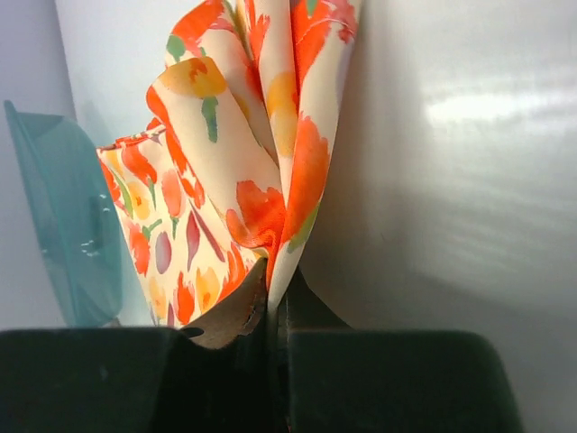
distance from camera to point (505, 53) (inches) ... 3
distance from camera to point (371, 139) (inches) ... 4
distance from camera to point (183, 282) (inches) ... 9
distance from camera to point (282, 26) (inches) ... 5
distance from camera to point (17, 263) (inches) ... 25
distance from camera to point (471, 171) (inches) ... 3
